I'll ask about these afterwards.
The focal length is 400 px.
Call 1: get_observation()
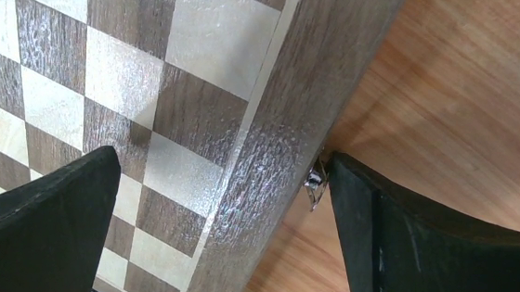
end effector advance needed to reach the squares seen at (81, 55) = 0.025 meters
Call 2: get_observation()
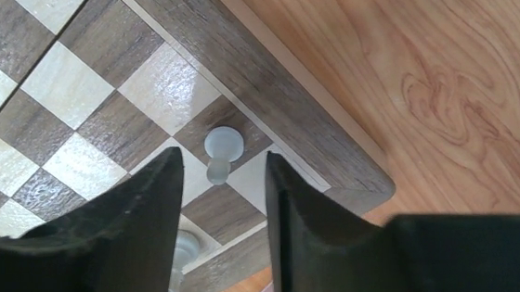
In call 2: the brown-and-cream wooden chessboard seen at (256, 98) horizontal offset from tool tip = 0.013 meters to the right
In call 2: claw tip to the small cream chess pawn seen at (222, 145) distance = 0.014 meters
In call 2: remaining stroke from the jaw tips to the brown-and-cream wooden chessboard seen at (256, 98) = 0.019 meters
